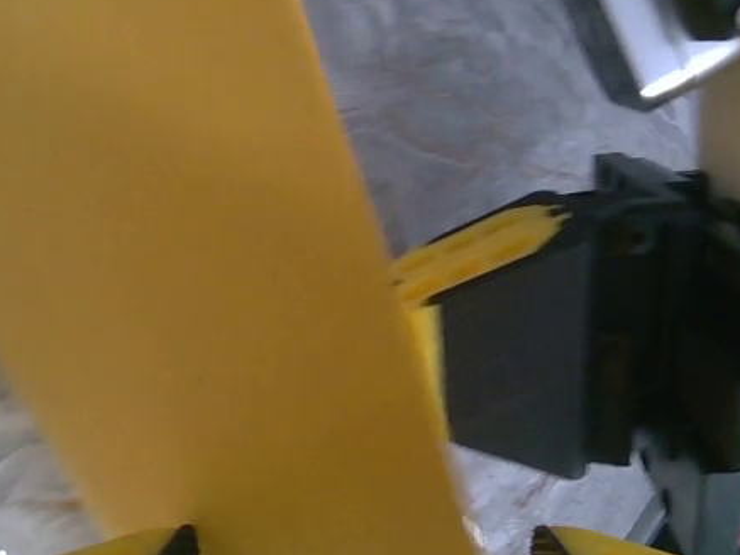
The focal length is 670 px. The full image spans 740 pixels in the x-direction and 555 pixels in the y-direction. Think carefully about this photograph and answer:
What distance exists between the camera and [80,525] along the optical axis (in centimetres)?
12.9

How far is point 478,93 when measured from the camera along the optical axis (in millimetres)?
232

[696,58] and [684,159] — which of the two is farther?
[684,159]

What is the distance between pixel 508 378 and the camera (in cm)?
14.9

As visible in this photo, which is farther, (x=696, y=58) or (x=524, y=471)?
(x=524, y=471)

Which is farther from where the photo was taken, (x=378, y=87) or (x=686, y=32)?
(x=378, y=87)

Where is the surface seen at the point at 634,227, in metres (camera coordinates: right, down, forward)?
(0.055, -0.010, 0.140)

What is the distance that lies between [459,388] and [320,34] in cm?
9.8

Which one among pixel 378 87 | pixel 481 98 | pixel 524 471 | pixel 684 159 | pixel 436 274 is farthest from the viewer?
pixel 684 159

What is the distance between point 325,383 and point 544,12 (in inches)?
9.10

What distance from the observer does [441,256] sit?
17.1 centimetres

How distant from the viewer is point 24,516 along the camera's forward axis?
4.77 inches

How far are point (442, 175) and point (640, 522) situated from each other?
0.26 meters

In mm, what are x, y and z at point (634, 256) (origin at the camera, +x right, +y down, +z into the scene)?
(56, -4, 143)

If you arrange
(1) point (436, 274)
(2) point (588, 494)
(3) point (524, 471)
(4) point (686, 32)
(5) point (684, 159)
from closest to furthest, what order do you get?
(4) point (686, 32), (1) point (436, 274), (3) point (524, 471), (2) point (588, 494), (5) point (684, 159)

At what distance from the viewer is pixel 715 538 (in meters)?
0.13

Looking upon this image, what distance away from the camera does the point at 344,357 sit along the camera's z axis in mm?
75

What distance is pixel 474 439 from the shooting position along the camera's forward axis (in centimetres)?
15.5

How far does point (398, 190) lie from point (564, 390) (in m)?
0.08

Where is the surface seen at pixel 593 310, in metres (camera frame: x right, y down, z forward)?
(0.049, 0.007, 0.146)

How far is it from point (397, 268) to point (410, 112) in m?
0.05

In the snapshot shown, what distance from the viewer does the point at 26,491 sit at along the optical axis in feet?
0.40

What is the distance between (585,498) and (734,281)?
204 millimetres
